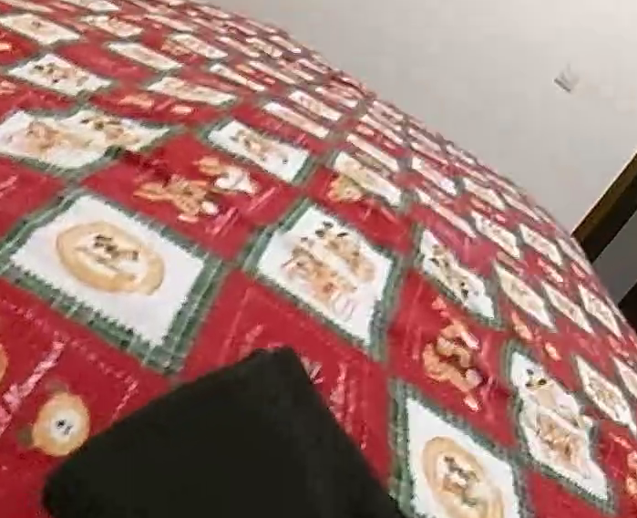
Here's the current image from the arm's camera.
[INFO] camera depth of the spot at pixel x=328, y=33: 203 centimeters.
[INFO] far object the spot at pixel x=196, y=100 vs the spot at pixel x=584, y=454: The spot at pixel x=196, y=100.
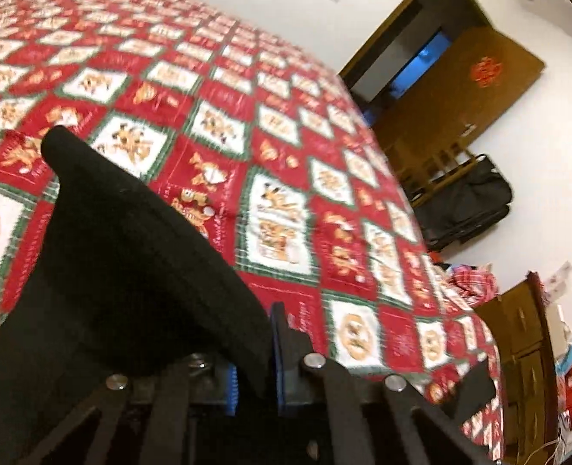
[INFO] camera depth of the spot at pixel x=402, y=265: 41 centimeters.
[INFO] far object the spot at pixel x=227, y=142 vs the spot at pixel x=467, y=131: The spot at pixel x=467, y=131.
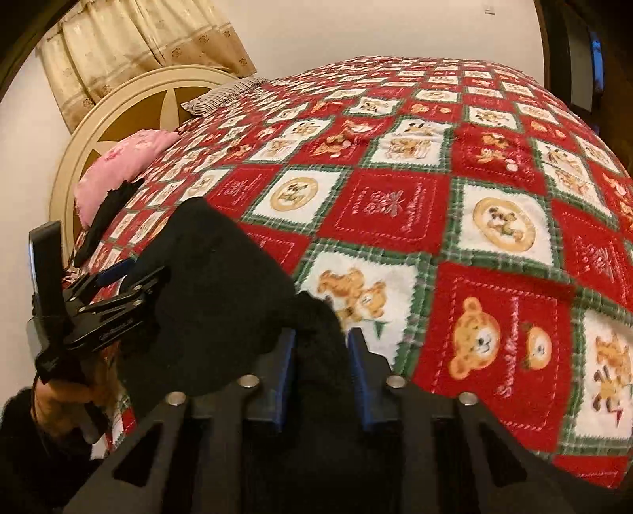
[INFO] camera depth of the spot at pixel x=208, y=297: 16 centimeters.
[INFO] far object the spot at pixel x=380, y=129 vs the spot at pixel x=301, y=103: The spot at pixel x=301, y=103.
